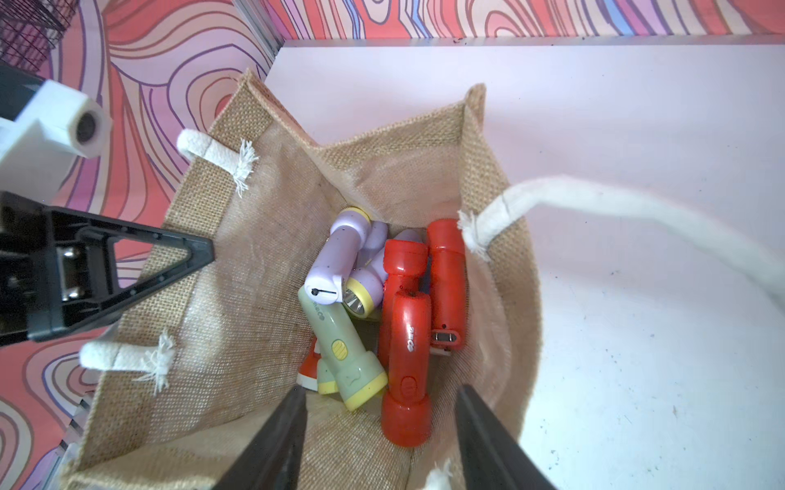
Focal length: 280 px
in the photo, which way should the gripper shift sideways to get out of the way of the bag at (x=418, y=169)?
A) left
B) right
A
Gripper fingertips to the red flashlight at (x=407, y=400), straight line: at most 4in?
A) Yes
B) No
B
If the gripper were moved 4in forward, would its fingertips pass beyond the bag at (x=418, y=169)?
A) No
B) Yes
A
